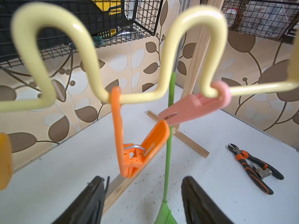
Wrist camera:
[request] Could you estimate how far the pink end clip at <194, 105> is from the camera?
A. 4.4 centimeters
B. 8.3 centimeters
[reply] B.
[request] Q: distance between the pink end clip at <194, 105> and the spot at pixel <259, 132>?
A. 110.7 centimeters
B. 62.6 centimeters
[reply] B.
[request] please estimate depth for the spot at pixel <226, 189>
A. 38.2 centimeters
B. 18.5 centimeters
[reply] A.
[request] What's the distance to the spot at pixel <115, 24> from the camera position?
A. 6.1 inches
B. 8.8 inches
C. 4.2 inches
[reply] B.
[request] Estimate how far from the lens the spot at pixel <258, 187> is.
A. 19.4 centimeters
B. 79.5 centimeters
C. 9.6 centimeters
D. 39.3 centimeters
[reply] D.
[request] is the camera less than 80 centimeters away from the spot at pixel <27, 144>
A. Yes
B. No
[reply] A.
